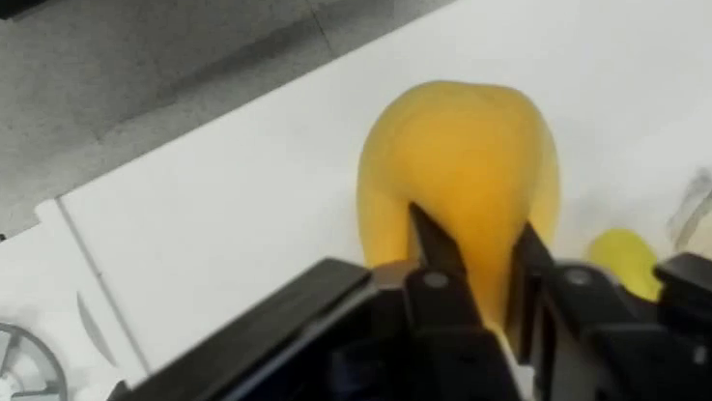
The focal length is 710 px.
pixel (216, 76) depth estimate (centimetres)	107.9
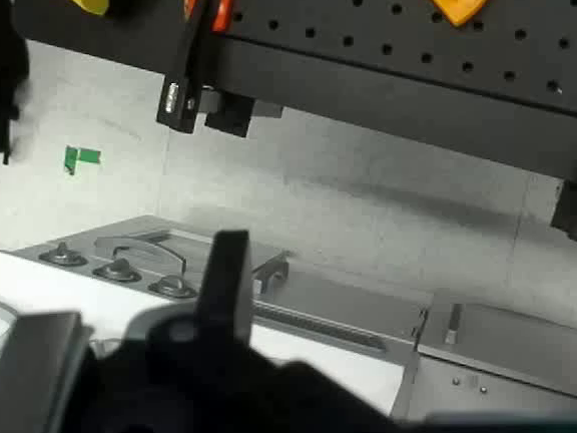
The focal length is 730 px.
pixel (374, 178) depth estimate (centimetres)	121.9
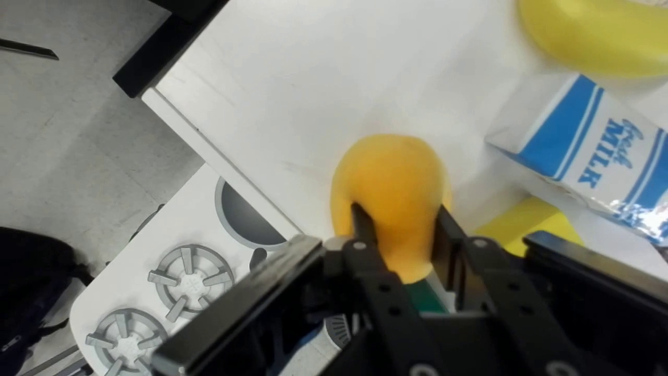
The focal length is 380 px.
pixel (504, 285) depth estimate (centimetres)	10.2
